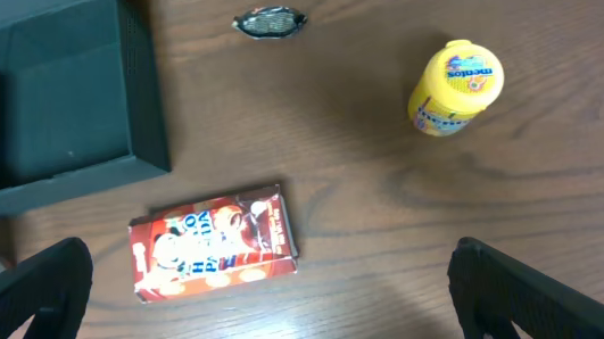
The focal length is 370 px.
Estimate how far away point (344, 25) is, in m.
0.413
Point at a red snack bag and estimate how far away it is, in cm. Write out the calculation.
Pixel: (212, 244)
Opposite edges: (133, 261), (289, 227)
Size in the image = √((289 - 133)² + (261 - 227)²) = 160 px
Real size ≈ 14.0 cm
Distance = focal length × real size / size in the image = 370 × 14.0 / 160 = 32.4 cm
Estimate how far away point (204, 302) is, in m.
0.347
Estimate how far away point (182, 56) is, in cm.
43.3
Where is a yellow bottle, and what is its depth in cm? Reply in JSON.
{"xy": [460, 84], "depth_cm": 28.1}
